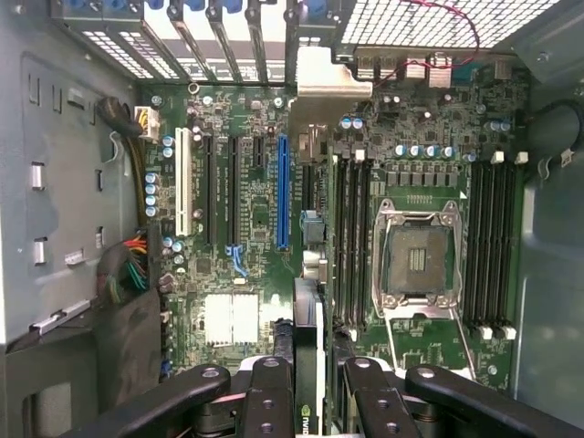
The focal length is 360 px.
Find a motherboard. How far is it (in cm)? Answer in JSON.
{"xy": [242, 205], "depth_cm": 30.2}
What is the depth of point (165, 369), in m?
0.31
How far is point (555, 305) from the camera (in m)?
0.27
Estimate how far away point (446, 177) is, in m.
0.30
